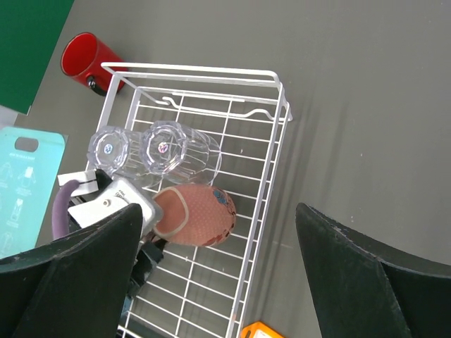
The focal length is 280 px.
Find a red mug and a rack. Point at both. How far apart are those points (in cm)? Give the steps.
Red mug: at (83, 54), depth: about 52.8 cm
Rack: at (194, 296), depth: about 40.5 cm
Gap across the image: about 46.9 cm
Depth gap = 52.8 - 40.5 = 12.3 cm
Straight-line distance = sqrt(gap across the image^2 + depth gap^2) = sqrt(46.9^2 + 12.3^2) = 48.5 cm
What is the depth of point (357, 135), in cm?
37.2
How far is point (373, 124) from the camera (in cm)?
36.8
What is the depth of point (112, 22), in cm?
60.5
